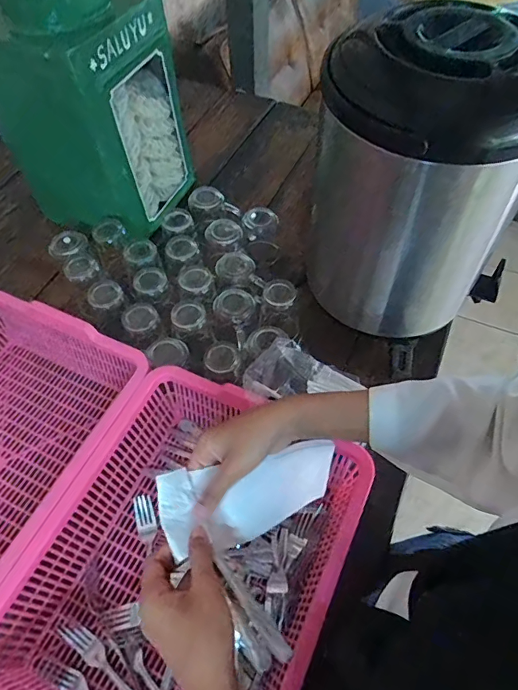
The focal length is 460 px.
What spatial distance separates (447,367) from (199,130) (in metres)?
1.069

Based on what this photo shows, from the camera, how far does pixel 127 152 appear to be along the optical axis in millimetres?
729

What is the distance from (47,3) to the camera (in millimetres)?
602

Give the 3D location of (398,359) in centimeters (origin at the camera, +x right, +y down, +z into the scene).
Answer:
(21.7, 2.3, 70.5)

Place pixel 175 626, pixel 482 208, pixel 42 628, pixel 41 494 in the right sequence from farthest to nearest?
pixel 41 494, pixel 42 628, pixel 482 208, pixel 175 626

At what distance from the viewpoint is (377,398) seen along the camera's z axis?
0.429 meters

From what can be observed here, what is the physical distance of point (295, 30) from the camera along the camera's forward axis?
168.7 cm

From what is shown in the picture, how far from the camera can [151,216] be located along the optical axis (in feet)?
2.791

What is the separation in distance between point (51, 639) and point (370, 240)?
58.6 cm

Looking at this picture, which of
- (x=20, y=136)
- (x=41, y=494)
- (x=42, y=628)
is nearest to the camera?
(x=42, y=628)

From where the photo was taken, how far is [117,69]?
2.123 feet

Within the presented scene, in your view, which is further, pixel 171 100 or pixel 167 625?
pixel 171 100

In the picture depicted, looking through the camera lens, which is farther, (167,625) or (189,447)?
(189,447)

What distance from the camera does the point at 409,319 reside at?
62.5 cm

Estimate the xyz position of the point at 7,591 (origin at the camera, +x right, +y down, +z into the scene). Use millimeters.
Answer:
(-279, 273, 517)

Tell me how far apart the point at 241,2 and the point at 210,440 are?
3.457ft

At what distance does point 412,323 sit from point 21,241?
2.581 ft

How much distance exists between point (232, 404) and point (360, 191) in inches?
11.67

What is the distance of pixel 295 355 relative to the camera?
1.808 ft

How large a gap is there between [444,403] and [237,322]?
0.355 metres

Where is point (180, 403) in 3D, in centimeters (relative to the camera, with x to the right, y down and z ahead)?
(-11.0, 8.3, 64.8)

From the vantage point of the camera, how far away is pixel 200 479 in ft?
1.406

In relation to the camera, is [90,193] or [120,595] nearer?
[120,595]
